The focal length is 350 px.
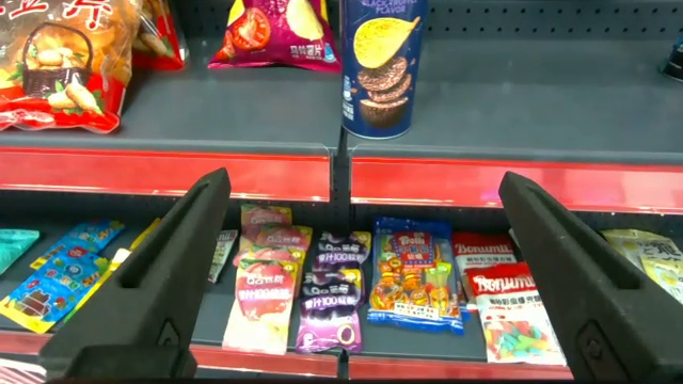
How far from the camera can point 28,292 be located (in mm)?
637

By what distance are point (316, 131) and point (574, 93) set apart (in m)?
0.279

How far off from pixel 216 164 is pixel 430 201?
0.186 m

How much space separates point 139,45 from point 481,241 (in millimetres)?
676

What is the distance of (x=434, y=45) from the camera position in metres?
0.488

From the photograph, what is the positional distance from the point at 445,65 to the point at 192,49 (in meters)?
0.346

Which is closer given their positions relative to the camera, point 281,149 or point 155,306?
point 155,306

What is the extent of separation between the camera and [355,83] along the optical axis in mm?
283

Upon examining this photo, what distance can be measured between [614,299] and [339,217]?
2.234 ft

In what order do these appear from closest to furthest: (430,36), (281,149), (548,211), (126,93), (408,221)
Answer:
1. (548,211)
2. (281,149)
3. (126,93)
4. (430,36)
5. (408,221)

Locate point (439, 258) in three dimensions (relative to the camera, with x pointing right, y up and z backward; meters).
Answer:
(0.186, -0.115, -0.668)

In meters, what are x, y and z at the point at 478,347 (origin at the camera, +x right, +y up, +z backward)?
(0.229, -0.249, -0.582)

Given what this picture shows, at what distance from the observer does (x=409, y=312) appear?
0.594 metres

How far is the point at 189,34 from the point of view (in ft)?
1.688

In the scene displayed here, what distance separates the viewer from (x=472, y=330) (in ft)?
1.966

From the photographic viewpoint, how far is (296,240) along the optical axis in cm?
73.1

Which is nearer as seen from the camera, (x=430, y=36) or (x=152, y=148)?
(x=152, y=148)

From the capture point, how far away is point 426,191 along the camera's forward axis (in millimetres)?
292

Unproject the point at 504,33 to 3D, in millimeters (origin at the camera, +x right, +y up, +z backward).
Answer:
(235, 240, -501)

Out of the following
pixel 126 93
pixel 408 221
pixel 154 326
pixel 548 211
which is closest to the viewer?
pixel 154 326

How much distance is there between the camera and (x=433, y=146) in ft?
0.953

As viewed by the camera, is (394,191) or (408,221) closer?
(394,191)
